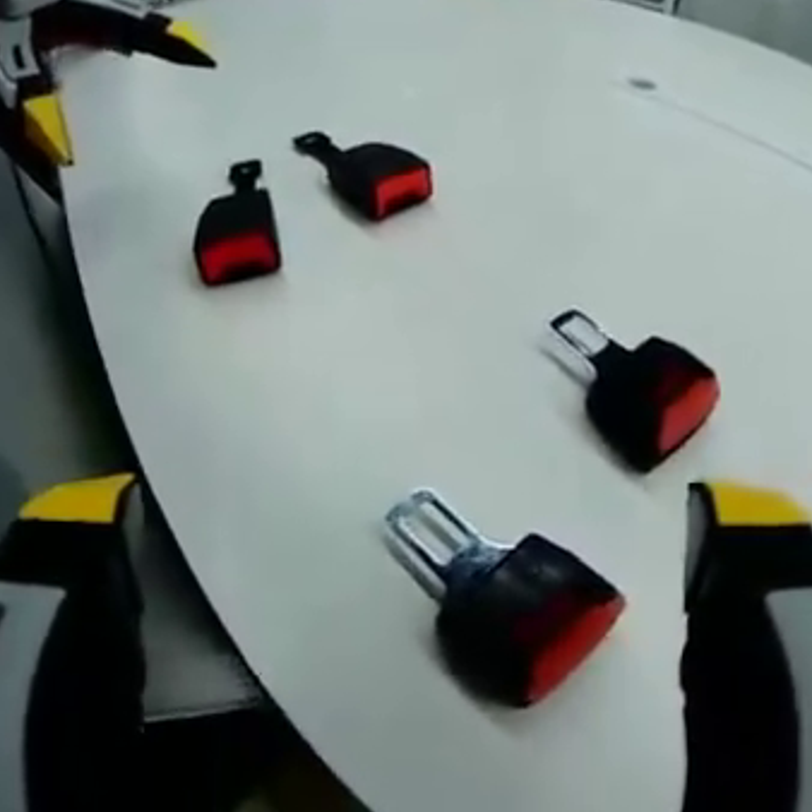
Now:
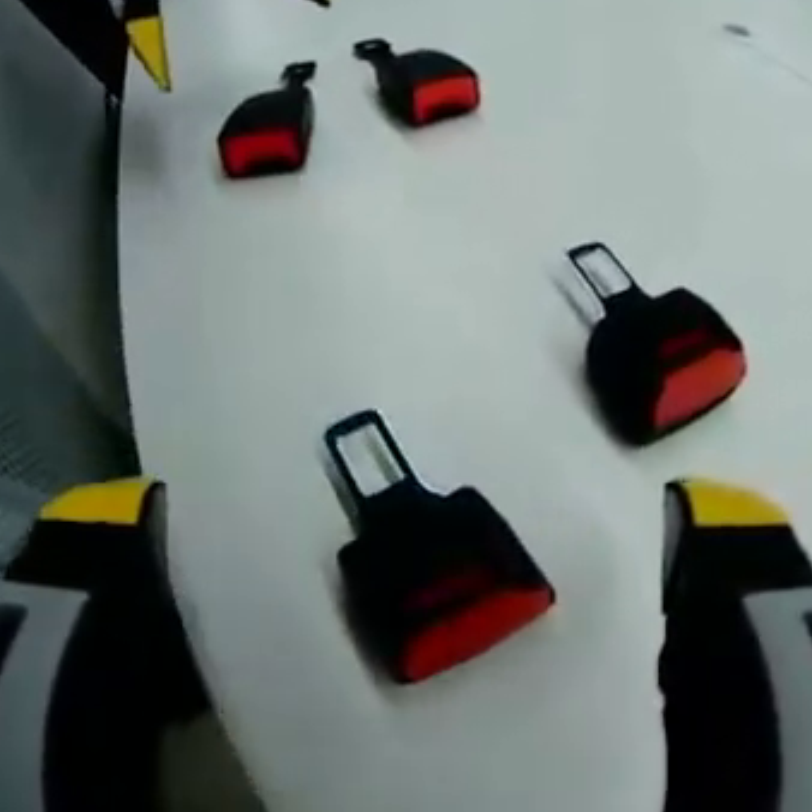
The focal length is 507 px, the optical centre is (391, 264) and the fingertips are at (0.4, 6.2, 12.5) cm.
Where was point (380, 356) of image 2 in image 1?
[401, 438]
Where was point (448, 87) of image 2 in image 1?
[405, 180]
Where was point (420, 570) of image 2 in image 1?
[519, 610]
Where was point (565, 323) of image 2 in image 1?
[560, 383]
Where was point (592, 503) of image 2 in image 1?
[618, 528]
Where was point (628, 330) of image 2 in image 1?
[621, 380]
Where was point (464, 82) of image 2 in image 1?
[419, 174]
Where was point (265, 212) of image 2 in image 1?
[254, 317]
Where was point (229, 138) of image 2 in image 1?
[203, 247]
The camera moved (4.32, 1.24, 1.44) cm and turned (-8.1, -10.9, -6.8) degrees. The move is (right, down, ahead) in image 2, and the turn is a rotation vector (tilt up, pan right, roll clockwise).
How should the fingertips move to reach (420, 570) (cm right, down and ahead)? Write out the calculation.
In image 1: (519, 610)
Lens distortion: too large to triangulate
Depth: about 11.5 cm
Right of the camera: about 0.8 cm
Down from the camera: about 8.0 cm
From the fingertips = (right, down, depth) - fingertips = (0.8, 8.0, 11.5) - (0.4, 6.2, 12.5) = (0.4, 1.8, -1.0) cm
Between the fingers? no
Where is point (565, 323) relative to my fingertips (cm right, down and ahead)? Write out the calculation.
In image 1: (560, 383)
Lens distortion: small
Corrected for the turn = (560, 383) rotated by (8.1, 10.9, 6.8) degrees = (657, 342)
Parallax in x = 657 - 565 = 92 px
Pixels from centre = 657 - 391 = 266 px
Depth = (focal length * move right - pixels from centre * move ahead) / parallax = (507 * 4.32 - 266 * 1.44) / 92 = (2190.24 - 383.04) / 92 = 1807.2 / 92 = 19.6 cm
Right of the camera: about 7.1 cm
Down from the camera: about 2.4 cm
From the fingertips = (right, down, depth) - fingertips = (7.1, 2.4, 19.6) - (0.4, 6.2, 12.5) = (6.7, -3.8, 7.1) cm
Between the fingers? no
